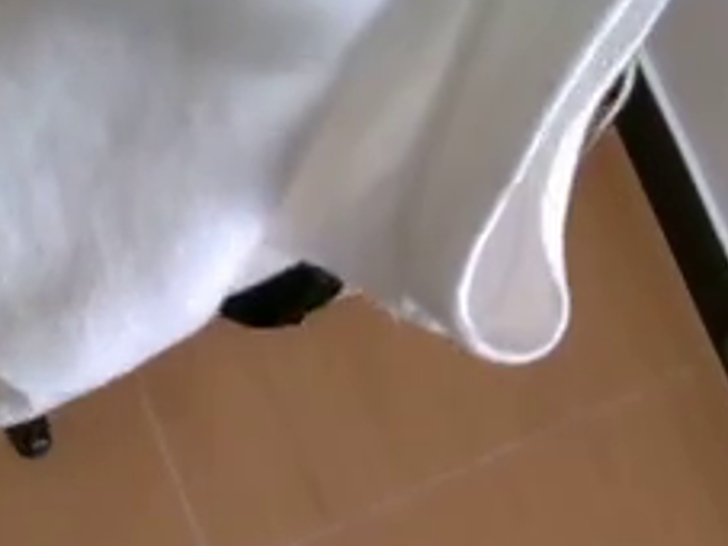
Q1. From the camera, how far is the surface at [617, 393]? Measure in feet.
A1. 4.9 feet.

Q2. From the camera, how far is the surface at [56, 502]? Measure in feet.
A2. 3.7 feet.

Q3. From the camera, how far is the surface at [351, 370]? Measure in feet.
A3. 4.4 feet.

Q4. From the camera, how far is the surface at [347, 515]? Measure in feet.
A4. 4.2 feet.

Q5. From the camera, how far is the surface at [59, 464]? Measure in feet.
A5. 3.8 feet.

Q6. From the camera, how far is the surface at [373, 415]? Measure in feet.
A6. 4.4 feet.

